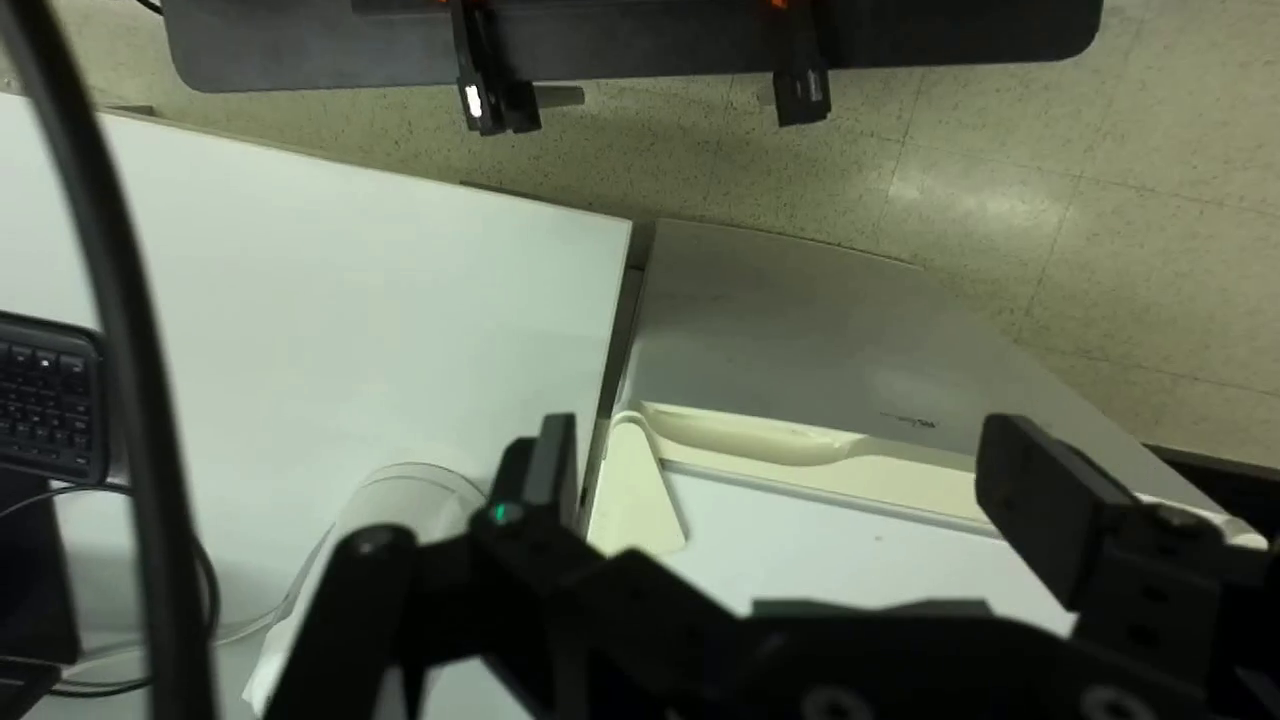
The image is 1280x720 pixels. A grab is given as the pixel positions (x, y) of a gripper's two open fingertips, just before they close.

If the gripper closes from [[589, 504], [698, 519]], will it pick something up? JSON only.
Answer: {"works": true}

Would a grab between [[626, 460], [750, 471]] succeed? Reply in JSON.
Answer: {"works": false, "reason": "finger_hits_object"}

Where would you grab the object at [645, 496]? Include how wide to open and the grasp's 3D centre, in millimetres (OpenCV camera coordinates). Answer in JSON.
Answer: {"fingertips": [[591, 477], [689, 490]], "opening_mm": 71, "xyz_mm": [-1, 88, 530]}

